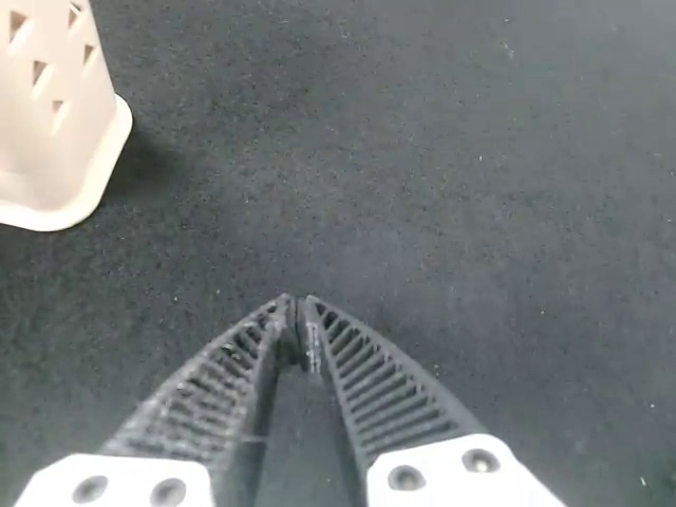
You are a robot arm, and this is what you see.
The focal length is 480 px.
Work out how far the point at [274, 204] is from the camera's viewpoint. [metres] Round it.
=> 0.21 metres
Say whether the point at [472, 79] sits closer to the lens than the point at [164, 276] does.
=> No
Depth check: which is nearer the camera, the point at [618, 249] or the point at [22, 251]?
=> The point at [22, 251]
How far is the point at [311, 267] from me, looking through this camera? [metres] Round it.
=> 0.19 metres
Need depth of the point at [311, 211] from the camera. [metres] Round it.
=> 0.21 metres
